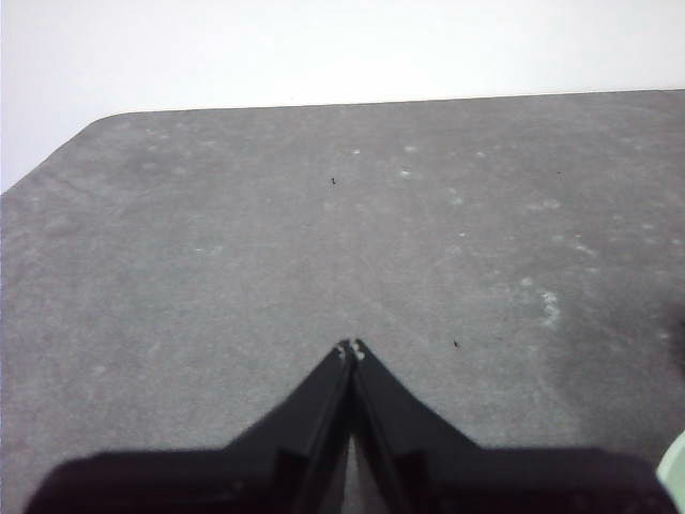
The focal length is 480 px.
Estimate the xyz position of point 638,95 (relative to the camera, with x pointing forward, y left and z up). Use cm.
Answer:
(72.2, -42.5, 24.0)

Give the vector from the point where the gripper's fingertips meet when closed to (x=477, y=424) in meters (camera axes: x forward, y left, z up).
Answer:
(0.118, -0.065, -0.059)

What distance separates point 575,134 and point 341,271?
0.40 m

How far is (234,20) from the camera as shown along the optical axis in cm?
67.3

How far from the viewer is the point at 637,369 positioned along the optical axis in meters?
0.28

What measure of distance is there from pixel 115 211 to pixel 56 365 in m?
0.21

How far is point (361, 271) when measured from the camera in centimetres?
36.9

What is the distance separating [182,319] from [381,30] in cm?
53.6

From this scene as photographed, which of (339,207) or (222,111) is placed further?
(222,111)

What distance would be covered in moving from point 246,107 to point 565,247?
20.85 inches

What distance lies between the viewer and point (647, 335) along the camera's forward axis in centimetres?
30.2

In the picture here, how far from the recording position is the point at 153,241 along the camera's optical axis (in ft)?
1.36

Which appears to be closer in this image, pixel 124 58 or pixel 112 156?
pixel 112 156

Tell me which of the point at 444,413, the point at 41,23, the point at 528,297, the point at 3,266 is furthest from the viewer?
the point at 41,23

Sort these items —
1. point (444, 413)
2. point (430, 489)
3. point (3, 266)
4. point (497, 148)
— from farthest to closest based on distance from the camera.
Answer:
point (497, 148) > point (3, 266) > point (444, 413) > point (430, 489)

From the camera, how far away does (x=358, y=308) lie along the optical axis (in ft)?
1.08

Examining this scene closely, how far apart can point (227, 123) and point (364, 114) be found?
0.634 feet

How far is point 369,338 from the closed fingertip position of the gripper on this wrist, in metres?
0.17

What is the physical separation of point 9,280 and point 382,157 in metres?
0.37

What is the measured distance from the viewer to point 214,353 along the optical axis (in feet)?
0.98

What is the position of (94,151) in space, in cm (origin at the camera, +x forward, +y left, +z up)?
(60.0, 31.4, 13.1)

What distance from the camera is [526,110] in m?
0.68

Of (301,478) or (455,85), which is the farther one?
(455,85)

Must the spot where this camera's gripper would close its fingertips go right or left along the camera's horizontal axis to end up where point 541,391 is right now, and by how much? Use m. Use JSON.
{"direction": "right", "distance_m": 0.105}

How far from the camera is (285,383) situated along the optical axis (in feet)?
0.91

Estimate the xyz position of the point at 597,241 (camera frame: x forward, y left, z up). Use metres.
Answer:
(0.396, -0.200, 0.013)

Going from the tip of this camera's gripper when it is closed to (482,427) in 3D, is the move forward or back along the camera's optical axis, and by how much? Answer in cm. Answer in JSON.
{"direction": "forward", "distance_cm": 11.7}
